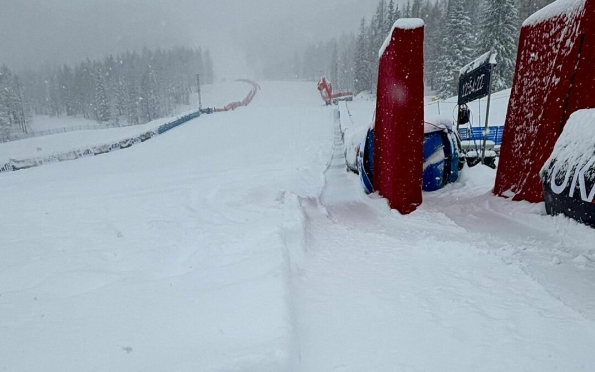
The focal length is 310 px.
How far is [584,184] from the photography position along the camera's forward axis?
368 centimetres

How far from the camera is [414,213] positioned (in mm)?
5531

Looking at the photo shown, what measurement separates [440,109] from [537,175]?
2501 cm

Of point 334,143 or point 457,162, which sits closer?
point 457,162

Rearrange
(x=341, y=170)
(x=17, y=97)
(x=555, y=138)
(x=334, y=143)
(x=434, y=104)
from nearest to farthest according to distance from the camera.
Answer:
1. (x=555, y=138)
2. (x=341, y=170)
3. (x=334, y=143)
4. (x=434, y=104)
5. (x=17, y=97)

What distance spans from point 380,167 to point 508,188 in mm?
2377

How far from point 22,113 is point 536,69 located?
335ft

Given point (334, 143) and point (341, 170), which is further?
point (334, 143)

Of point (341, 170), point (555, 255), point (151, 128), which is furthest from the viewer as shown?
point (151, 128)

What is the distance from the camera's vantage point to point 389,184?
604 cm

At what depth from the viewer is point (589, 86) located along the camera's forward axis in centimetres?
480

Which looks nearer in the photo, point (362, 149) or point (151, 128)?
point (362, 149)

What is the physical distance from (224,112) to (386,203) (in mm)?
32307

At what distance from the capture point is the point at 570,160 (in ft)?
13.0

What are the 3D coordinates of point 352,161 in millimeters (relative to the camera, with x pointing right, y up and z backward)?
(1710, 766, -9695)

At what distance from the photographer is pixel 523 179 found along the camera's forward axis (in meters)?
5.55

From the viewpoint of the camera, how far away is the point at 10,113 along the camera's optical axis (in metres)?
76.4

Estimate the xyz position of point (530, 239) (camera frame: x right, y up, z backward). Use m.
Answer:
(2.98, -0.69, -4.02)

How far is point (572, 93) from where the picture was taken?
16.2 feet

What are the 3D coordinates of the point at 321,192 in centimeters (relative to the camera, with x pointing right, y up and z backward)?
(58, -15, -764)

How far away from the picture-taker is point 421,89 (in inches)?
224

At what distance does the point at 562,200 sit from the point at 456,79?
37.4m

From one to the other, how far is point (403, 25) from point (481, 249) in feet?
13.1
